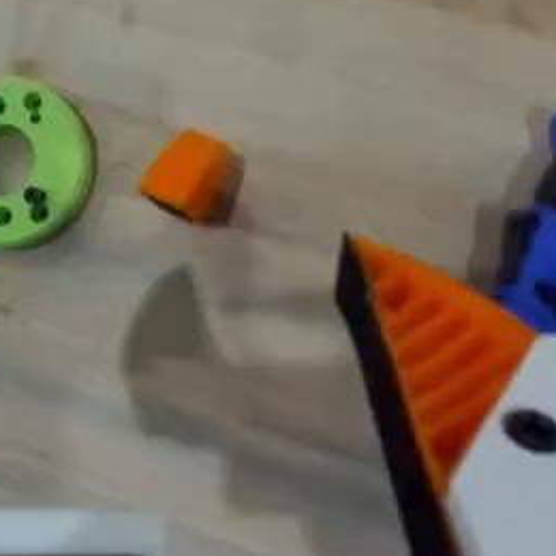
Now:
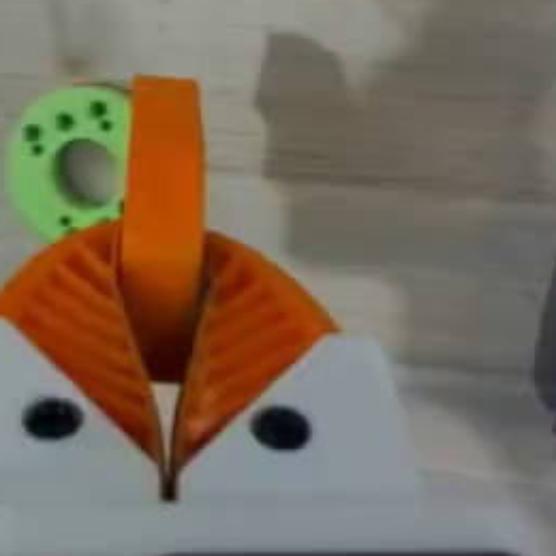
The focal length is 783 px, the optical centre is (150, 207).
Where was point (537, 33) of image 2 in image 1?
[449, 134]
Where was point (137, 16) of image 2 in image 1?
[95, 36]
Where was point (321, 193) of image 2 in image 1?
[225, 240]
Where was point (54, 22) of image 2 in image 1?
[16, 23]
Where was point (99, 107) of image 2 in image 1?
[35, 100]
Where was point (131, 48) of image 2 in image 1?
[80, 62]
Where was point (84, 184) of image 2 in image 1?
out of view
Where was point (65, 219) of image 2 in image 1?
out of view
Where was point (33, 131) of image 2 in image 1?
out of view
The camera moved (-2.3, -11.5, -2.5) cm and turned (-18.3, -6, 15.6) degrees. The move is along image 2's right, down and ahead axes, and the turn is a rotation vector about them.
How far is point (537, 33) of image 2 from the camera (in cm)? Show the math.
In image 1: (449, 134)
Lens distortion: small
Corrected for the turn = (449, 134) rotated by (18.3, 6, -15.6) degrees = (512, -250)
Disparity in y = -250 − 33 = -283 px
Pixels from centre = -250 − 207 = -457 px
Depth = (focal length × move down − pixels from centre × move ahead) / disparity = (783 × (-11.5) − (-457) × (-2.5)) / (-283) = (-9004.5 − 1142.5) / (-283) = -10147 / (-283) = 35.9 cm
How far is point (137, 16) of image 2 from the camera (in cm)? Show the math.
In image 1: (95, 36)
Lens distortion: small
Corrected for the turn = (95, 36) rotated by (18.3, 6, -15.6) degrees = (89, -238)
Disparity in y = -238 − 16 = -254 px
Pixels from centre = -238 − 207 = -445 px
Depth = (focal length × move down − pixels from centre × move ahead) / disparity = (783 × (-11.5) − (-445) × (-2.5)) / (-254) = (-9004.5 − 1112.5) / (-254) = -10117 / (-254) = 39.8 cm
